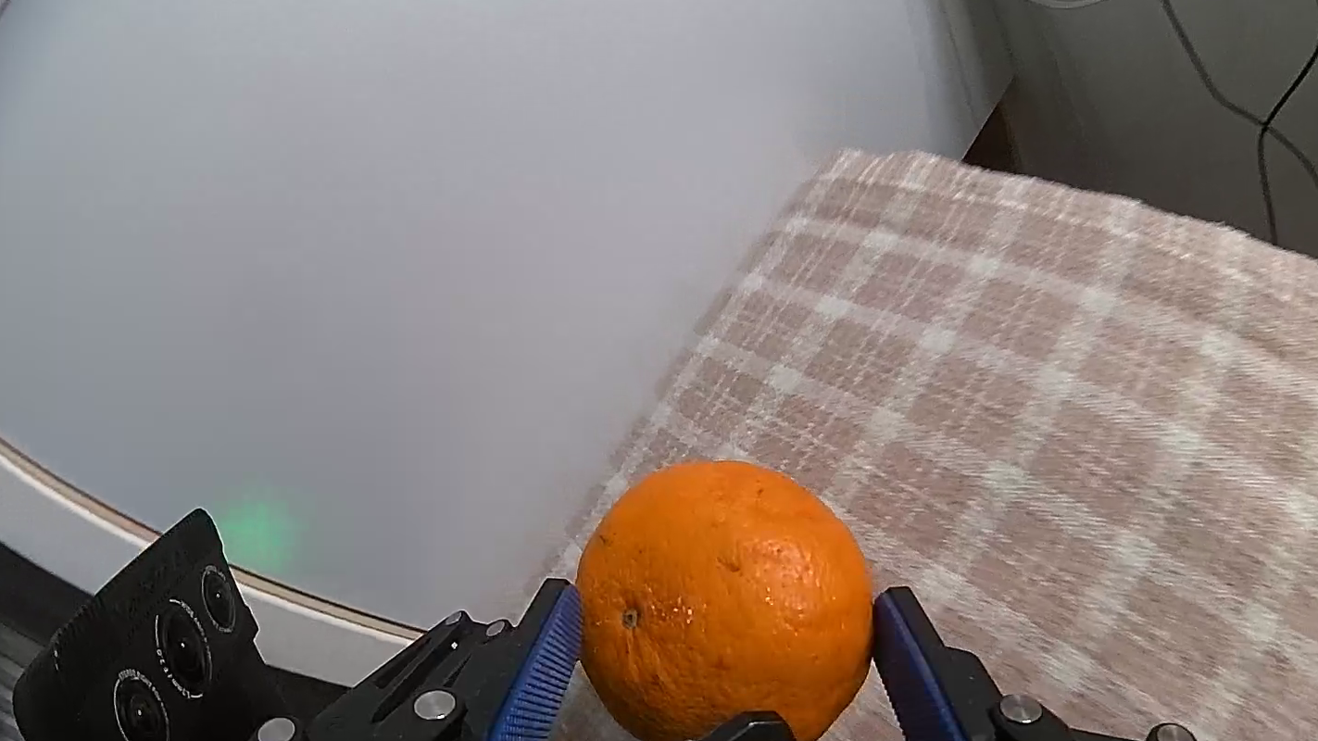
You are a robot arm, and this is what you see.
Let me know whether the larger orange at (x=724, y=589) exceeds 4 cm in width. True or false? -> true
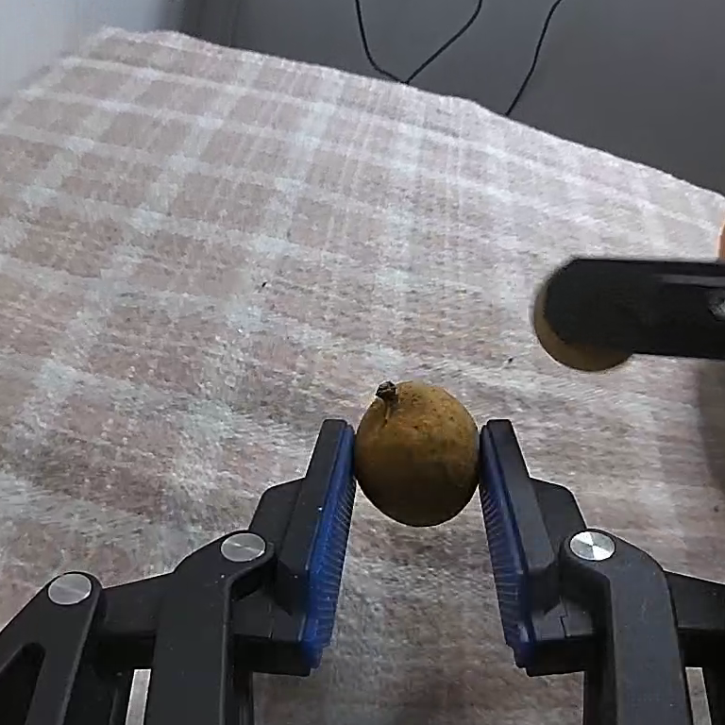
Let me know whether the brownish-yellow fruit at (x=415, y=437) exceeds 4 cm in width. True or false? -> false
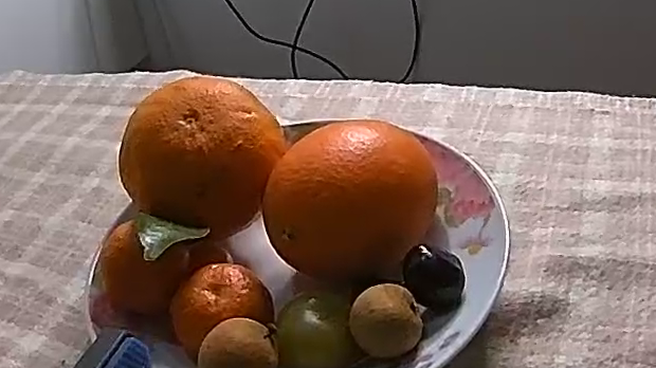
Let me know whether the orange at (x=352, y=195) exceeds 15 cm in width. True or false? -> false
